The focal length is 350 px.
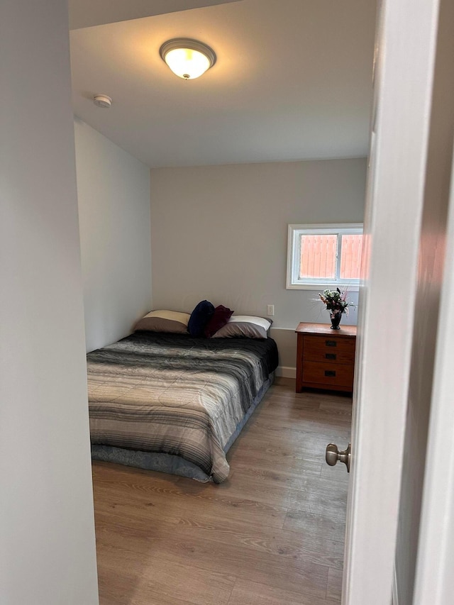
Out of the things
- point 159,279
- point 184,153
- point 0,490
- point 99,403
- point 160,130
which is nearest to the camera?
point 0,490

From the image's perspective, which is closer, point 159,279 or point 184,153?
point 184,153

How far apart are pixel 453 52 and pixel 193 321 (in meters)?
3.63

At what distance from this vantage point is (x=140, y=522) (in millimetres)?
1818

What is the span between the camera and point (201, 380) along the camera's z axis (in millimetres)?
2582

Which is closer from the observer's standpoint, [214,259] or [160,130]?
[160,130]

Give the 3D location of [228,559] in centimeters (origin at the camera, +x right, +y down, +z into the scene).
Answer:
(0, 117, 160)

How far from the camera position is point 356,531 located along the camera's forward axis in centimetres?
35

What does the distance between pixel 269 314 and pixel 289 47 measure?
105 inches

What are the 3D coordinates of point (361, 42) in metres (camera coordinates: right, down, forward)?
(0.72, -1.39, 1.88)

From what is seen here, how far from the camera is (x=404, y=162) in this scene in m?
0.29

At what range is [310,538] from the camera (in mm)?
1729

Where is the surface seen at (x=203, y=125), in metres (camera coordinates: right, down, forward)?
(-0.20, -1.51, 3.01)

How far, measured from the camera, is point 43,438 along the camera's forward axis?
0.97 meters

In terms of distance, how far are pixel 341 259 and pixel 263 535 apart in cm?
288

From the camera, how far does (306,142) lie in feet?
10.9

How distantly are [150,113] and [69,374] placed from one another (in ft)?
8.06

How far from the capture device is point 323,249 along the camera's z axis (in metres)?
3.94

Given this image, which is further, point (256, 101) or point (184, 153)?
point (184, 153)

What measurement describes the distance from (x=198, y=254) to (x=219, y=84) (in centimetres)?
216

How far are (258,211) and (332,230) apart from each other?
84cm

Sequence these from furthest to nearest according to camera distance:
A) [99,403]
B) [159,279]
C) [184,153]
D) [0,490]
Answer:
[159,279], [184,153], [99,403], [0,490]

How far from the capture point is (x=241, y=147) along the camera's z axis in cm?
351
